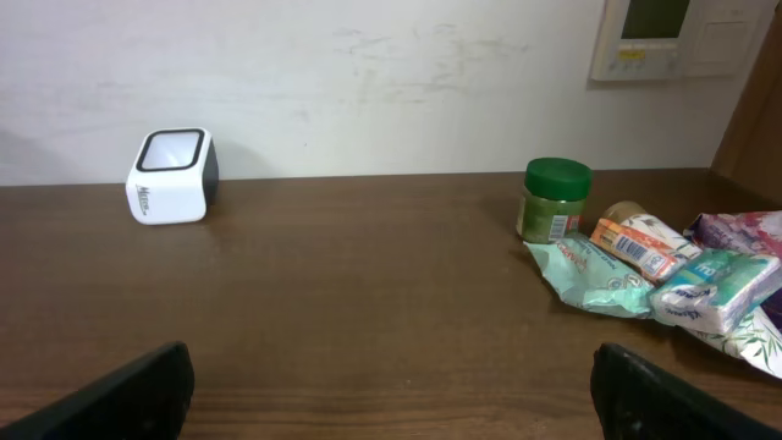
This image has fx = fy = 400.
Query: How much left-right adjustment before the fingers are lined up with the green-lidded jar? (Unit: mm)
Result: It's 170 mm to the right.
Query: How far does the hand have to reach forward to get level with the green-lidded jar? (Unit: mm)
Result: The green-lidded jar: 309 mm.
